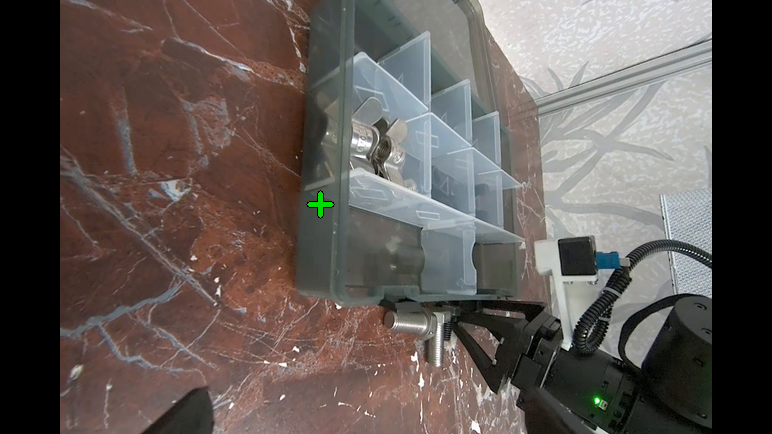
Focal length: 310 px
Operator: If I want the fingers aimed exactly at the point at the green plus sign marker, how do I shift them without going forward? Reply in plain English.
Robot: Roughly 2.7 cm left and 1.9 cm up.
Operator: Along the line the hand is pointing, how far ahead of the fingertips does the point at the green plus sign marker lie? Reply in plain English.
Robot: Approx. 10.8 cm.
